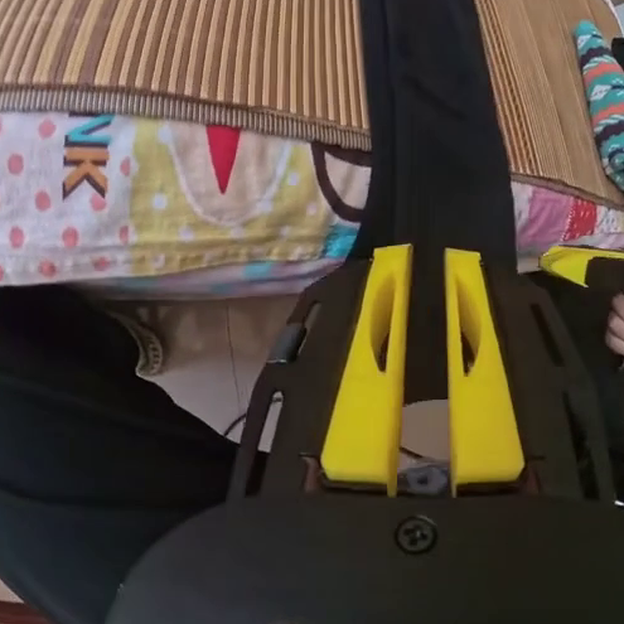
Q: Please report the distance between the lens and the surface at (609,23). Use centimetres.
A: 66.5 cm.
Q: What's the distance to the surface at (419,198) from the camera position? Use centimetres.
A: 27.5 cm.
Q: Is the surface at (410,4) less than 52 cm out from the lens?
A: Yes.
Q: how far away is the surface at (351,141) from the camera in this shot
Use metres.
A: 0.248 m.
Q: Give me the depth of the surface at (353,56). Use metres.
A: 0.247 m.
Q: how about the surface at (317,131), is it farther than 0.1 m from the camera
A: Yes.
